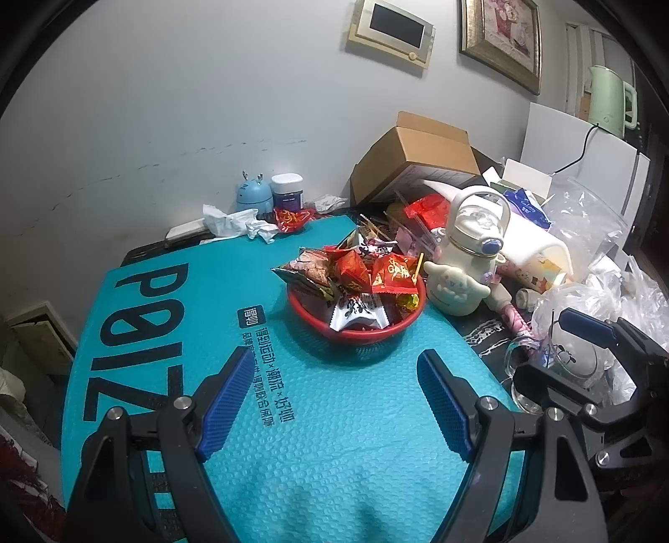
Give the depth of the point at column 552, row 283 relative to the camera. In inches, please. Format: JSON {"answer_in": 13.2}
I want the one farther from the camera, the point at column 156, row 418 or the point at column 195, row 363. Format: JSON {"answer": "point at column 195, row 363"}
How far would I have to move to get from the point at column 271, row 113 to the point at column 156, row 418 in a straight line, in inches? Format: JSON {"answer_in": 23.4}
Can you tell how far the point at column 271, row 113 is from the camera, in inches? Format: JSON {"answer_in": 18.6}
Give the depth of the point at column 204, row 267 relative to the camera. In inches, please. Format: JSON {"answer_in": 17.2}
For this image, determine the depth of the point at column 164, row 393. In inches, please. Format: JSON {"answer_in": 9.7}
